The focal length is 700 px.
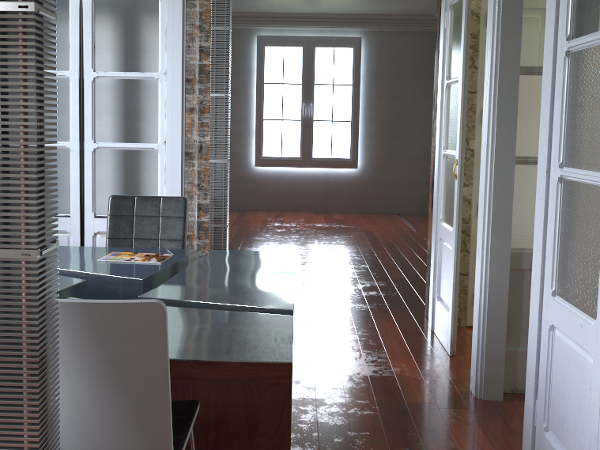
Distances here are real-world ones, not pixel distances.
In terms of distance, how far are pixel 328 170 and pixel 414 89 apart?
180cm

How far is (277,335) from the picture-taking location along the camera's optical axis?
86.0 inches

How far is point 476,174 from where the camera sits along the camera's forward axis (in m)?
4.58

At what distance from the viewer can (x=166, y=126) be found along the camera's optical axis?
4.22 m

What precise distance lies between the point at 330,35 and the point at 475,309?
778cm

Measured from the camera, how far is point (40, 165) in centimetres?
118

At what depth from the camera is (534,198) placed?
3455mm

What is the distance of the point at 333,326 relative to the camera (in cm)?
467

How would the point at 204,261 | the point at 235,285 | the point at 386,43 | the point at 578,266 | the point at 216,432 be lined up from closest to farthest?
the point at 578,266 < the point at 216,432 < the point at 235,285 < the point at 204,261 < the point at 386,43

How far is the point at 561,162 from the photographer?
2446 millimetres

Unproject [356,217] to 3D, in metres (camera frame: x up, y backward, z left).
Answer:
(0.12, -10.35, -0.82)

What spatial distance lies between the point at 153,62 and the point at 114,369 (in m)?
3.30

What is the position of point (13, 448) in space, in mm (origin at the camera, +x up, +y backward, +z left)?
(-377, -1189, 484)

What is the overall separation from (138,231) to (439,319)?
6.39 feet

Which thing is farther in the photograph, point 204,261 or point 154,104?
point 154,104

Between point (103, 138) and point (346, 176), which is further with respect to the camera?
point (346, 176)

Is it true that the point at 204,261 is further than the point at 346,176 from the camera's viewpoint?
No

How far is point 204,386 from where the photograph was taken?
2.45 m

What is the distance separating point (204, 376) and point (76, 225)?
265cm

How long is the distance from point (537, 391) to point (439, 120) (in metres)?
2.21

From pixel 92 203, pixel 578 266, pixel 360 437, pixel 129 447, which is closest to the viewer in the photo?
pixel 129 447

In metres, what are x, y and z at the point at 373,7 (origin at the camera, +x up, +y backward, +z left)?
(3.06, -9.76, -1.04)

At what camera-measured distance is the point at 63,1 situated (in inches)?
176
